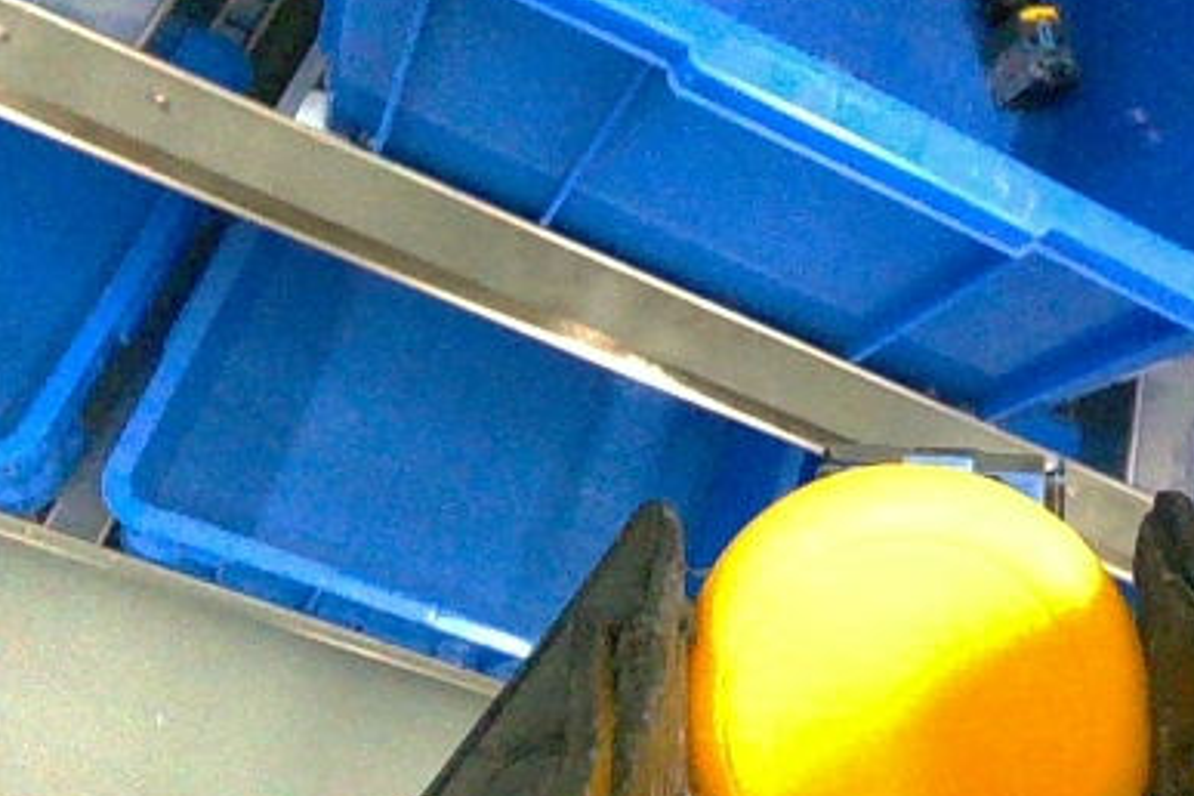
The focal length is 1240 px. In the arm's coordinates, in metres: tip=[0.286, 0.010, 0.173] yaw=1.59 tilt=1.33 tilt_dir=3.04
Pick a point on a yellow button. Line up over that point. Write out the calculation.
Yellow button: at (917, 723)
Spot straight below the gripper: (890, 520)
Offset right in the picture ≈ 0.001 m
Offset up in the picture ≈ -0.017 m
Picture right, in the arm's axes = (cos(yaw), sin(yaw)) = (cos(1.59), sin(1.59)) = (-0.019, 1.000)
Picture up, in the arm's axes = (-sin(yaw), cos(yaw)) = (-1.000, -0.019)
Move = offset right * picture right + offset up * picture up = 0.001 * (-0.019, 1.000) + (-0.017) * (-1.000, -0.019) = (0.017, 0.001) m
Target = tip + move = (0.286, 0.010) + (0.017, 0.001) = (0.303, 0.011) m
Length of the move = sqrt(0.017^2 + 0.001^2) = 0.017 m
Lined up before the move (within 0.02 m)? 0.017 < 0.02, so yes
